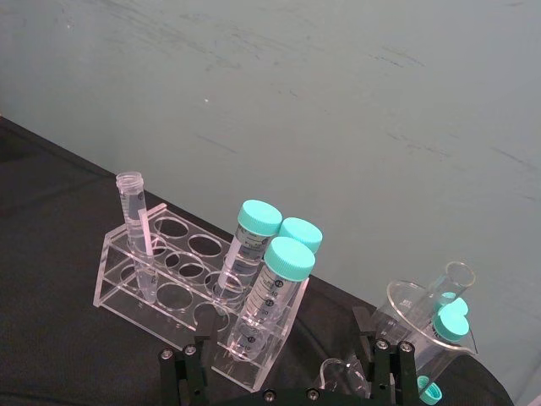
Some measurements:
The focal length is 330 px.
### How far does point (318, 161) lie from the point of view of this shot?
0.745m.

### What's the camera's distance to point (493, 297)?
0.742m.

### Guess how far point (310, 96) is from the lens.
0.699m.

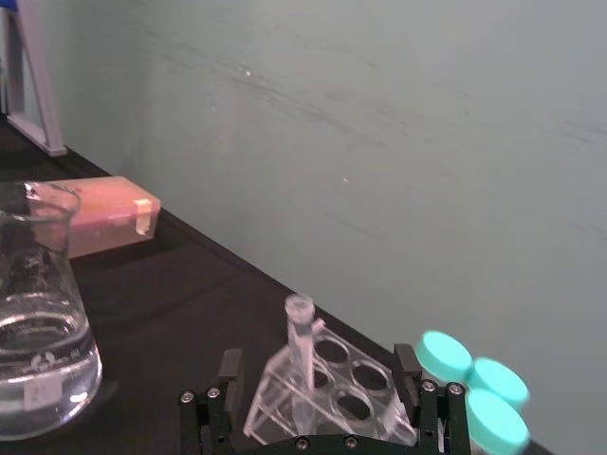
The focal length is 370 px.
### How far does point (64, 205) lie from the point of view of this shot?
0.393m.

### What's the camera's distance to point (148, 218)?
0.456m.

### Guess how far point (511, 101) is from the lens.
0.611m.

